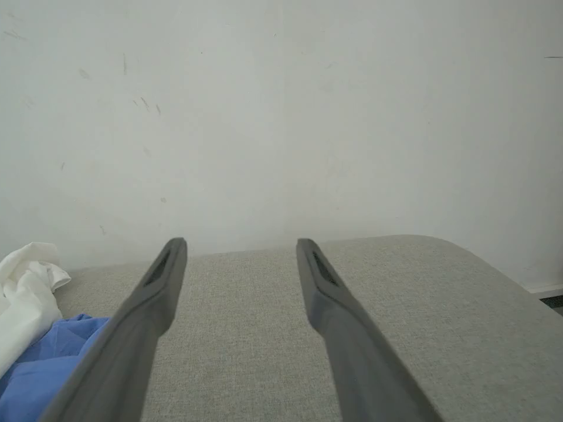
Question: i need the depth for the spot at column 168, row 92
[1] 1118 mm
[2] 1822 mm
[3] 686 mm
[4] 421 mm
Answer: [4] 421 mm

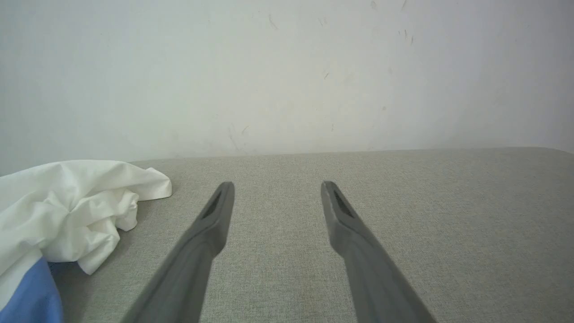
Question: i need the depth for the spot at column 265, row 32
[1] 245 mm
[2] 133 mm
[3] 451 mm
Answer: [3] 451 mm

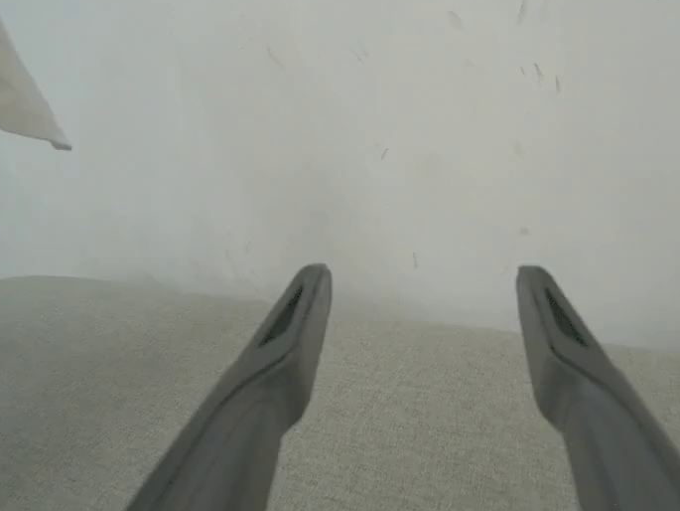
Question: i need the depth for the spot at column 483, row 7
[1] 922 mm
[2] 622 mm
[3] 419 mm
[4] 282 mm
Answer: [3] 419 mm

